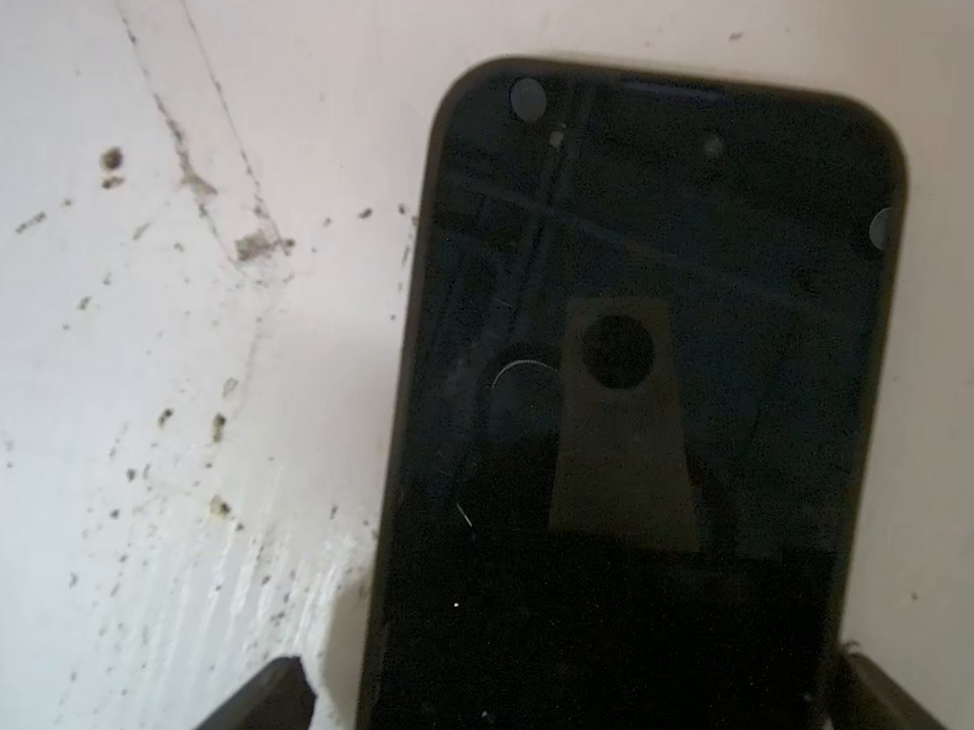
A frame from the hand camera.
What is the forward (approach-axis) distance from the jaw tips to the black phone near (621, 445), in mm?
Answer:
18 mm.
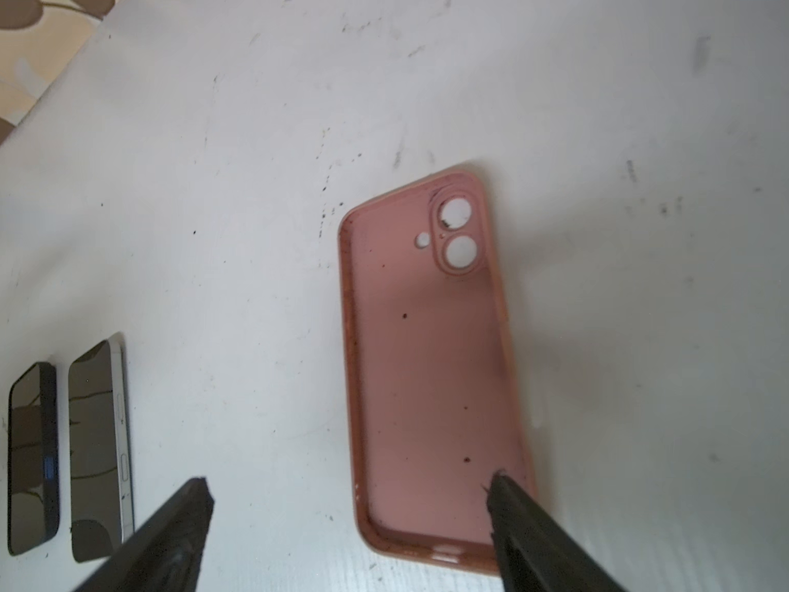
What is the forward (approach-axis) distance from the jaw tips to the case near (425, 375), in mm?
Answer:
63 mm.
